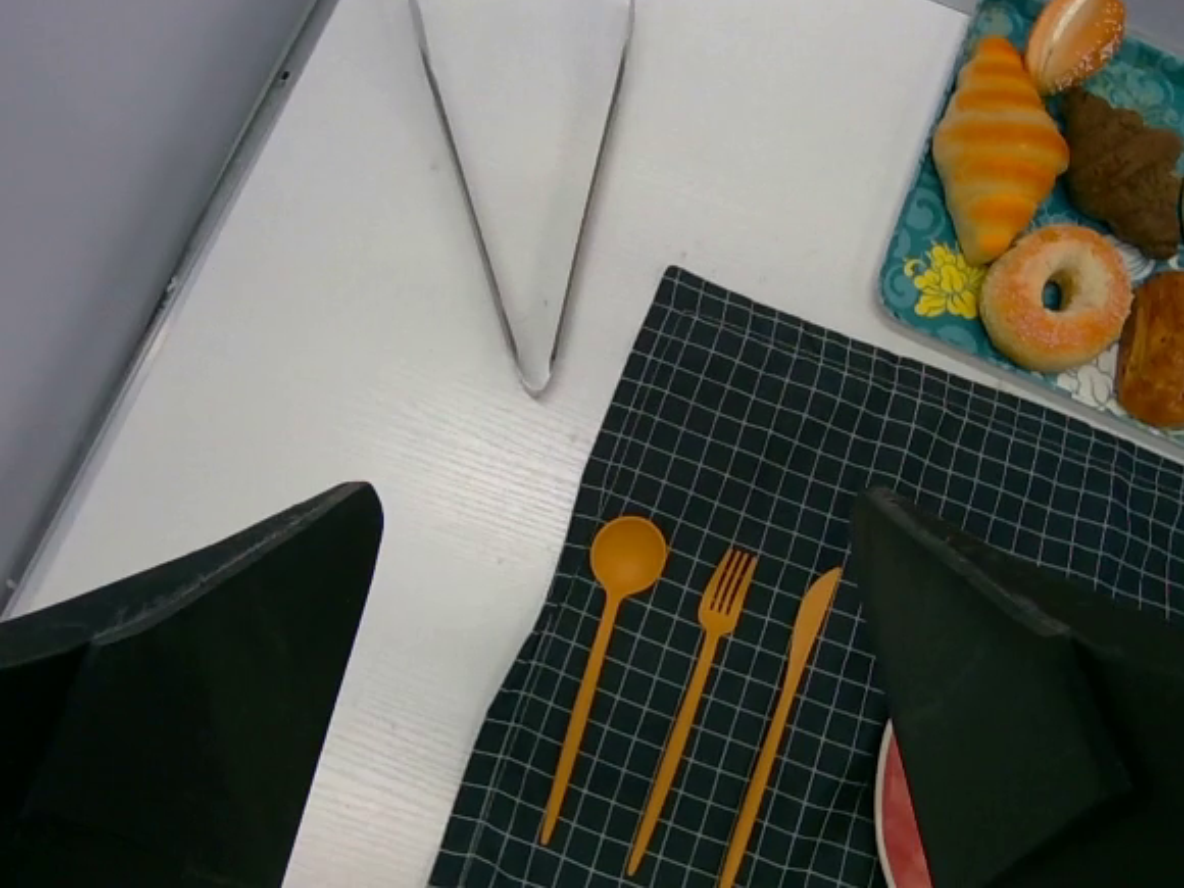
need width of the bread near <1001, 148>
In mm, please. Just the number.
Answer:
71
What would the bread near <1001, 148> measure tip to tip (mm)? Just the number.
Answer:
113
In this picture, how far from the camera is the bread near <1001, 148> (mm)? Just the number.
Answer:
477
